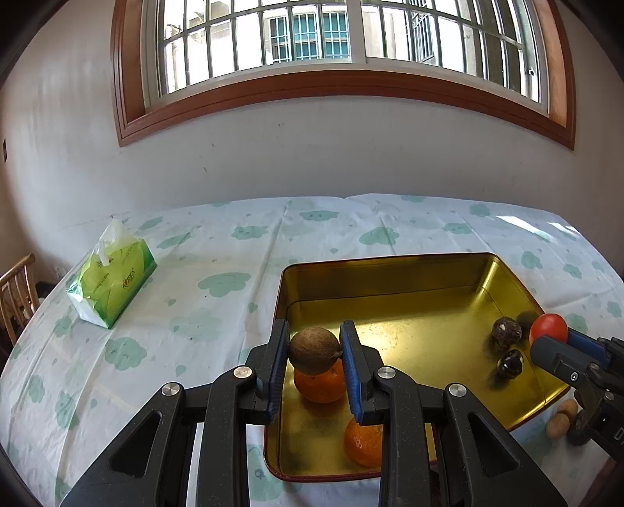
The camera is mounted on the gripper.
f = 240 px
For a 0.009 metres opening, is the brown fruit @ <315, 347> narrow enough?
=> nope
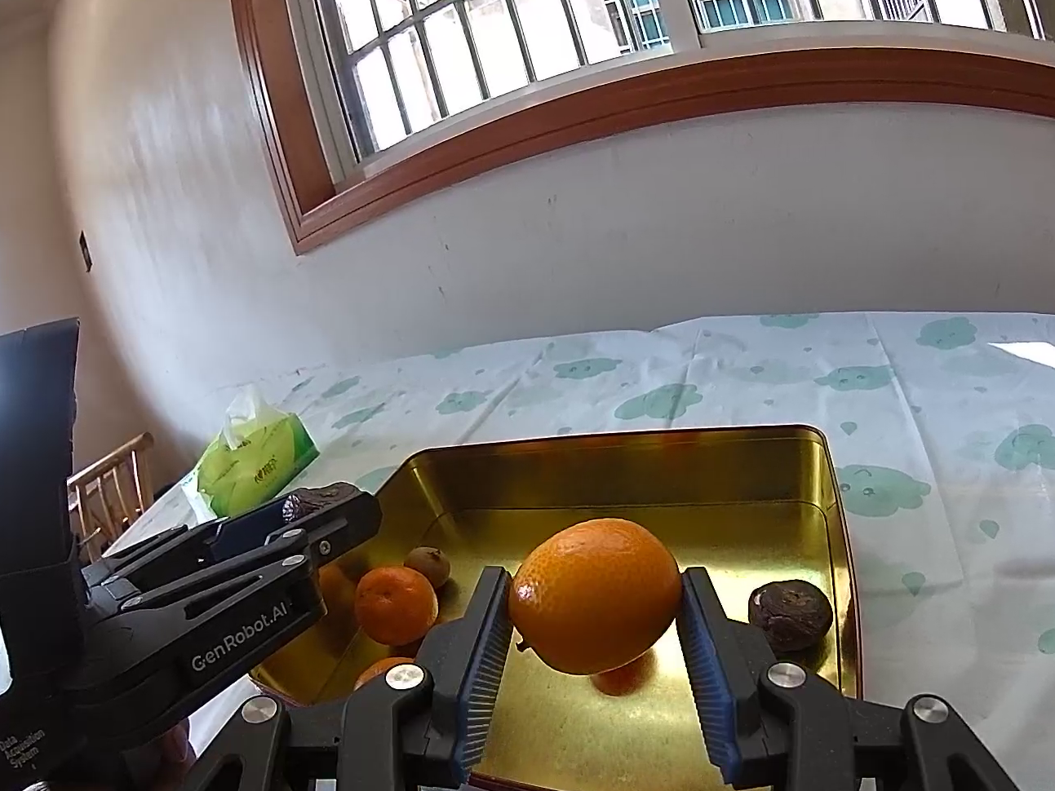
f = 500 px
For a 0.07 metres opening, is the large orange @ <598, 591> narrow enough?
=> yep
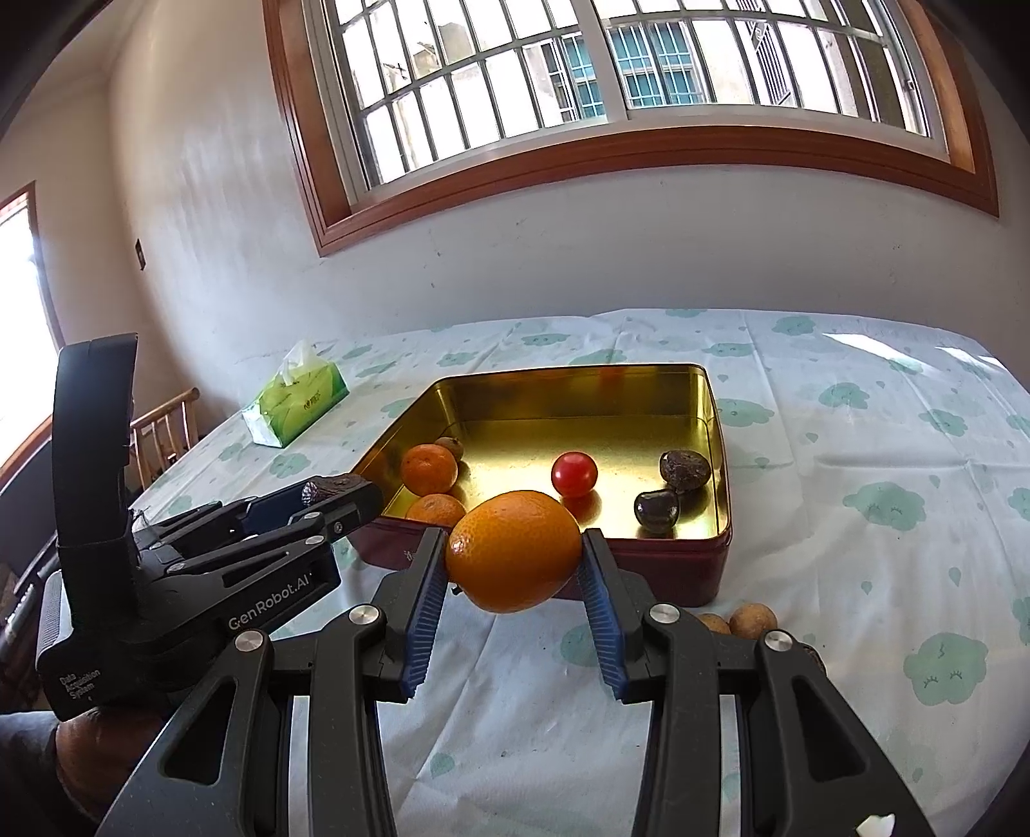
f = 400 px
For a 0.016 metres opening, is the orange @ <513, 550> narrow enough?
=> nope
